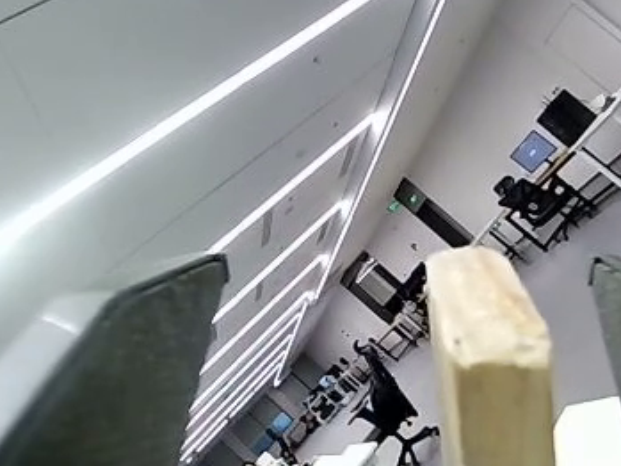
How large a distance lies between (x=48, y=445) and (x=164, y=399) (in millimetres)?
22

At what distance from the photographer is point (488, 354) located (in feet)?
0.225

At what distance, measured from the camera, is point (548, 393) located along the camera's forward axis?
0.067m

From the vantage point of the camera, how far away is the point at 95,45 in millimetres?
2527

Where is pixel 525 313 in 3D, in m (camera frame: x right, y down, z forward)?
(0.033, 0.013, 0.079)

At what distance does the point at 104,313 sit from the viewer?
7.1cm

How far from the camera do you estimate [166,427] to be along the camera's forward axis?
83mm

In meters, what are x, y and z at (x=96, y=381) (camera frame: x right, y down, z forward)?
(-0.024, 0.017, 0.069)

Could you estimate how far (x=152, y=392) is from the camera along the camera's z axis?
80mm

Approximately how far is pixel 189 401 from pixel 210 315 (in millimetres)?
15

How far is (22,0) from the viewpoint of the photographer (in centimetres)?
216.0

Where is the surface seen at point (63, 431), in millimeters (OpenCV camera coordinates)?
(-26, 21, 64)

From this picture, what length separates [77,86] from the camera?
2633mm

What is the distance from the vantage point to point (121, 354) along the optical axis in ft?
0.240
